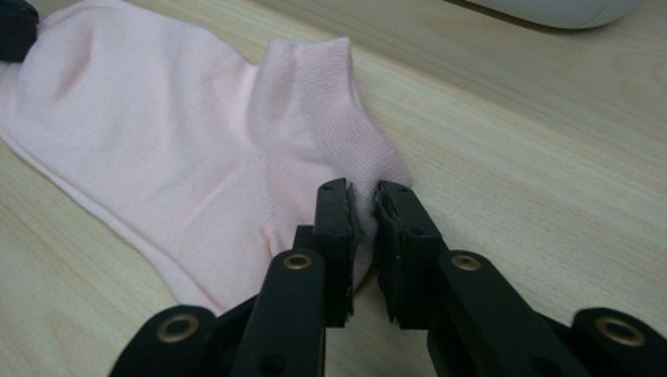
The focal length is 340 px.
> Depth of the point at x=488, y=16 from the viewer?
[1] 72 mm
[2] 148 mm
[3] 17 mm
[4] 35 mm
[2]
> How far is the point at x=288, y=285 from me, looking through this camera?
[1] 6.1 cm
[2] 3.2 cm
[1]
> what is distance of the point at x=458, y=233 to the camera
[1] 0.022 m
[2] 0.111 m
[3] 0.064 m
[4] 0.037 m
[2]
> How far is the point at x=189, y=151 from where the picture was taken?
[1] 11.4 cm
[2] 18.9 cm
[1]
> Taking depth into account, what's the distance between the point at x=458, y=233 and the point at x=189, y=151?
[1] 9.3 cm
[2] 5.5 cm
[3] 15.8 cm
[1]
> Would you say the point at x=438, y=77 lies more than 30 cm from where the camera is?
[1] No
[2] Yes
[1]
